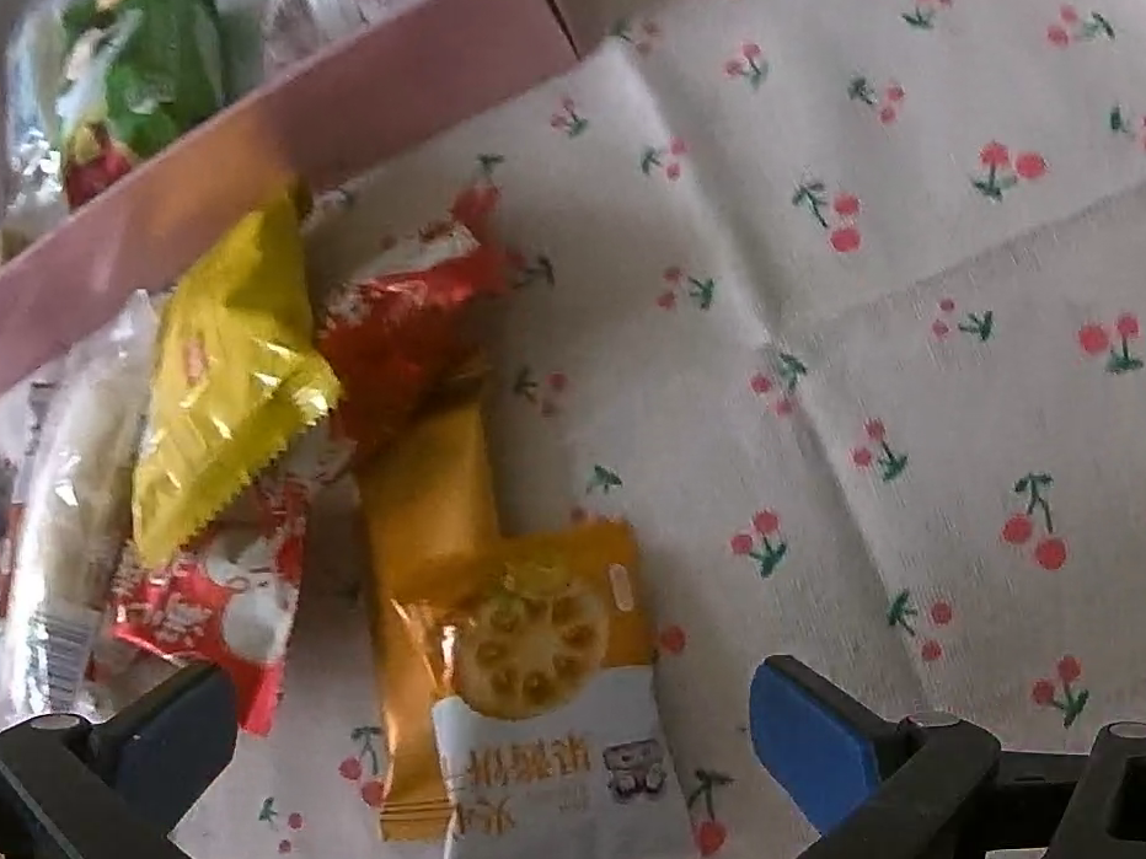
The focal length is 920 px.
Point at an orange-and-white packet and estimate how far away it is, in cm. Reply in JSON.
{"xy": [565, 793], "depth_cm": 15.5}
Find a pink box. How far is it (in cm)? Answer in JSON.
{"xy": [469, 32], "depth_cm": 19.8}
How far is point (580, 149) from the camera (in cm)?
20.9
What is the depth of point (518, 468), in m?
0.196
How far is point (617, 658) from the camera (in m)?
0.166
